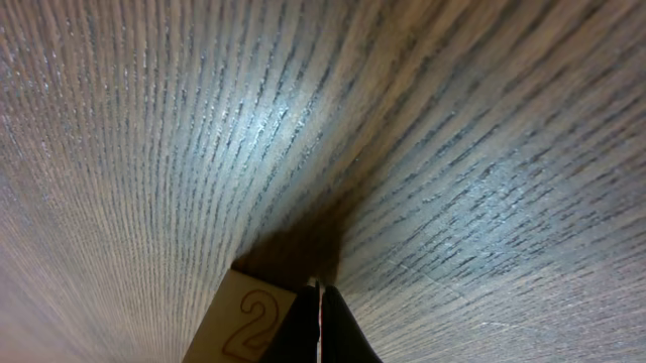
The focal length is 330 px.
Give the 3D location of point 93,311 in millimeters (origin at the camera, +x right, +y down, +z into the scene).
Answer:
(-133, 76, 190)

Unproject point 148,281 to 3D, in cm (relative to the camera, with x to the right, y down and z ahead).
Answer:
(-7.1, 4.2, 13.5)

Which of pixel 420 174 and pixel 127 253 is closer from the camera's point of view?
pixel 420 174

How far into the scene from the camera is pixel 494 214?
0.063m

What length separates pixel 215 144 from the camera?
0.228ft

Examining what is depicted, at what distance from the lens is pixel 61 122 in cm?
7.7

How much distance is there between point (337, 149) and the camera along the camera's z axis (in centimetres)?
6.2

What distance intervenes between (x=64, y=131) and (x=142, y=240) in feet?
0.145

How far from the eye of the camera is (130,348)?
231 mm

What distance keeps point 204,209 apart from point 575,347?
0.108 m

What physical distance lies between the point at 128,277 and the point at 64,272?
1.75 inches

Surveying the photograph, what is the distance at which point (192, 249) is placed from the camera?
105mm

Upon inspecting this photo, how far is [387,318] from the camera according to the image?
0.342 feet

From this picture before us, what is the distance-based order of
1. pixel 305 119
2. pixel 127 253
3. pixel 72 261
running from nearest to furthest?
1. pixel 305 119
2. pixel 127 253
3. pixel 72 261

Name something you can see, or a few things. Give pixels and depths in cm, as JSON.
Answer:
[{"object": "tower", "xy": [247, 323], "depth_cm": 9.4}]

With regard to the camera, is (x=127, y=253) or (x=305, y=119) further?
(x=127, y=253)

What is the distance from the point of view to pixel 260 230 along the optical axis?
0.286 ft
